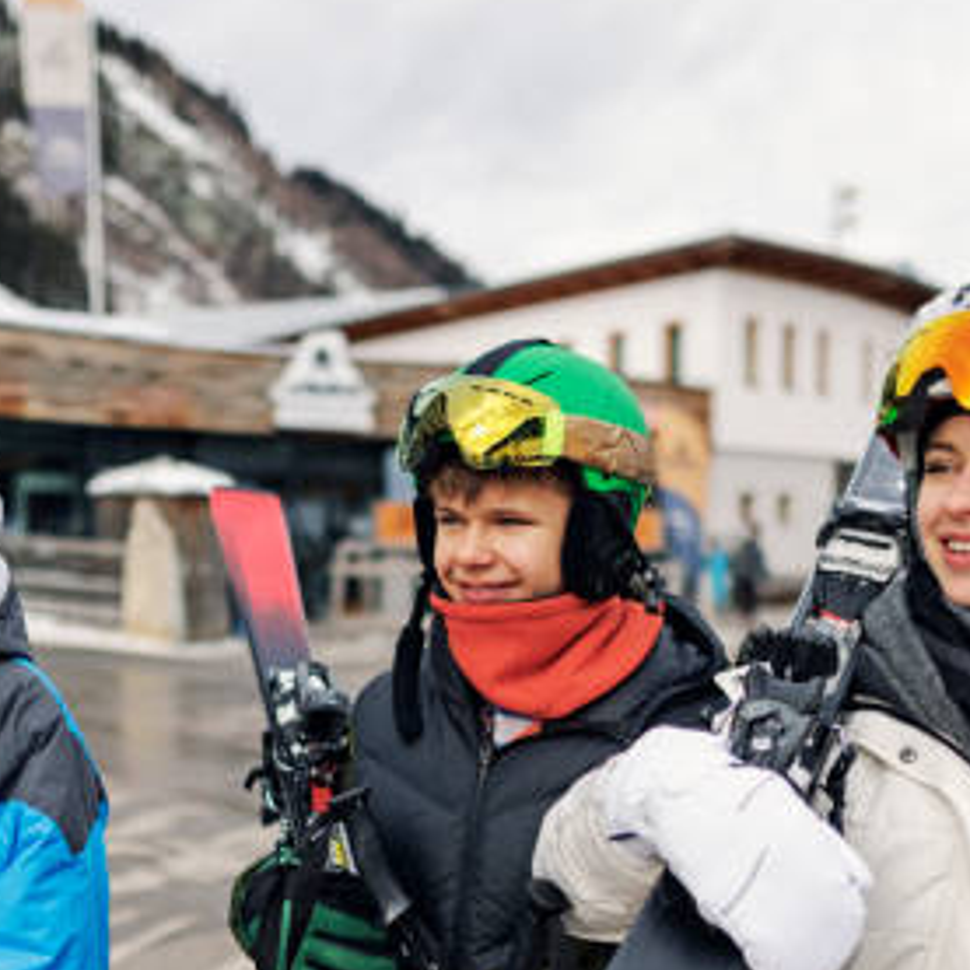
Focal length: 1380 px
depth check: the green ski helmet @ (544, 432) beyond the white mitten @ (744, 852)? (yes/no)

yes

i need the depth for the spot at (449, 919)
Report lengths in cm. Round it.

142 cm

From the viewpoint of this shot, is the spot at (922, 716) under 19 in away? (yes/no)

no

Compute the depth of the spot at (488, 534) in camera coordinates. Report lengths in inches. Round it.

56 in

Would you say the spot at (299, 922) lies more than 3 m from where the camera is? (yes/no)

no

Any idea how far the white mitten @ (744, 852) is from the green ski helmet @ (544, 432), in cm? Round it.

53 cm

